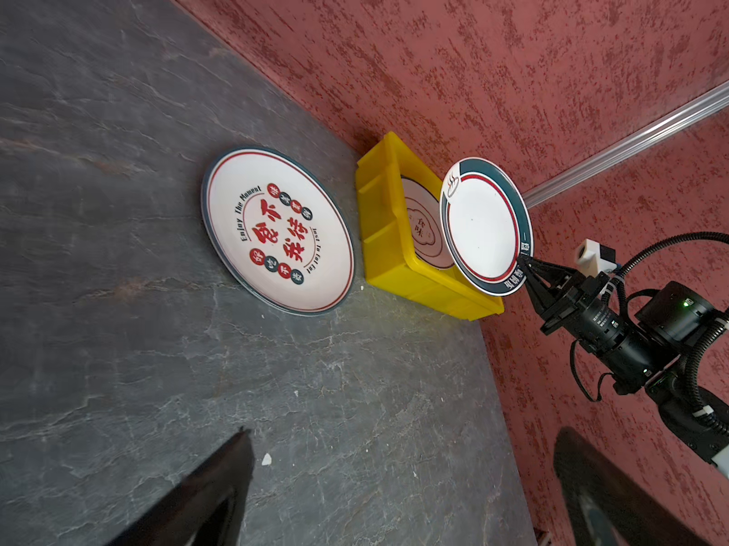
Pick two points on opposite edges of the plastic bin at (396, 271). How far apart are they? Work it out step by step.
Physical size ~ 31.9 cm
Edges: (365, 154), (446, 313)
Size in the image = sqrt((446 - 365)**2 + (313 - 154)**2) = 178 px
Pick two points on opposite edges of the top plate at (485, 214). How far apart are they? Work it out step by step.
Physical size ~ 18.0 cm
Edges: (473, 157), (500, 295)
Size in the image = sqrt((500 - 473)**2 + (295 - 157)**2) = 141 px
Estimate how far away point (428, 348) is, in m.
0.553
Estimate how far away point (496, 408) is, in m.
0.704
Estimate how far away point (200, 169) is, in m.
0.317
